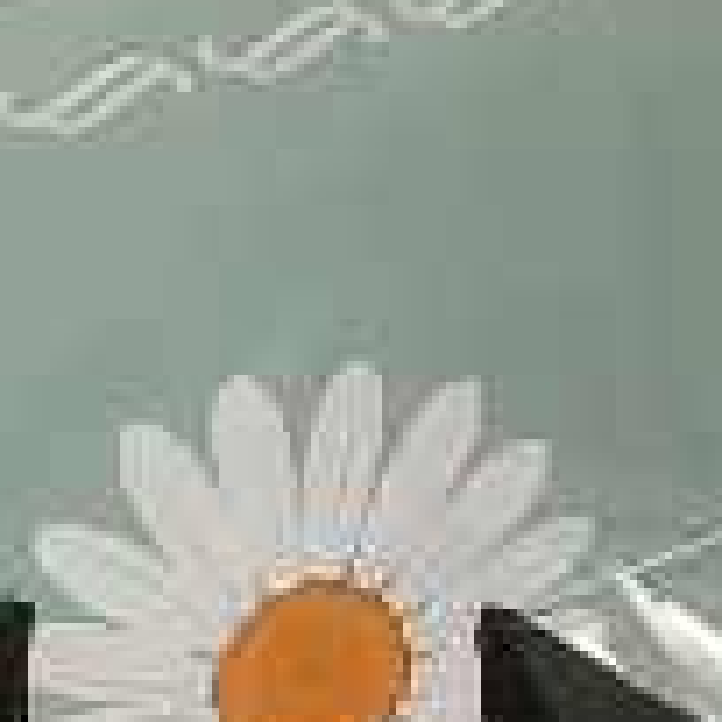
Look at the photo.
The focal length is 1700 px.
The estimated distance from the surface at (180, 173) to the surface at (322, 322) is 4 cm.
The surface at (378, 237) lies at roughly 29 cm from the camera.
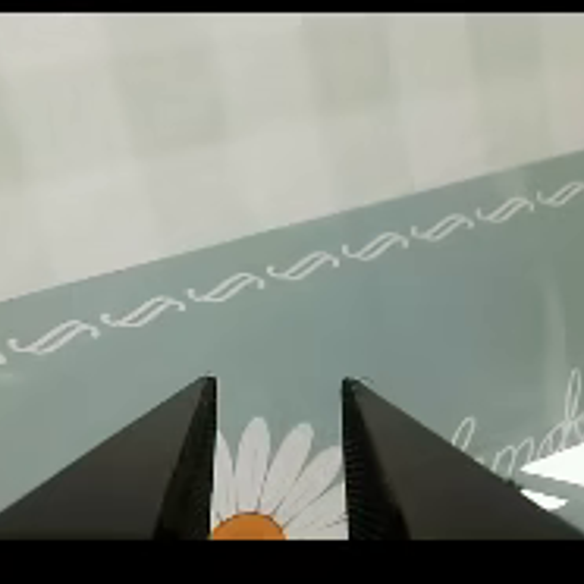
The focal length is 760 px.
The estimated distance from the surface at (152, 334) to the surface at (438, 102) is 16 cm.
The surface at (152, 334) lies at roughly 29 cm from the camera.
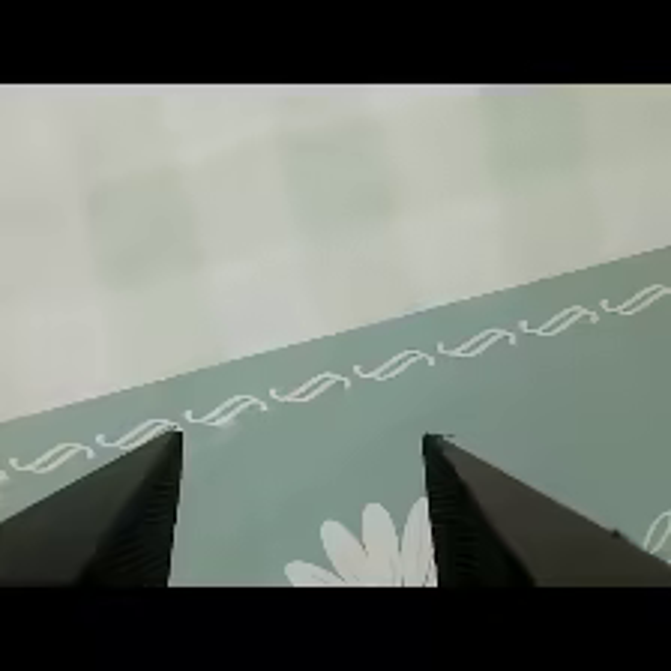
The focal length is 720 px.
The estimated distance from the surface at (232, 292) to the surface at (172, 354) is 3 cm.
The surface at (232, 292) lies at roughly 27 cm from the camera.
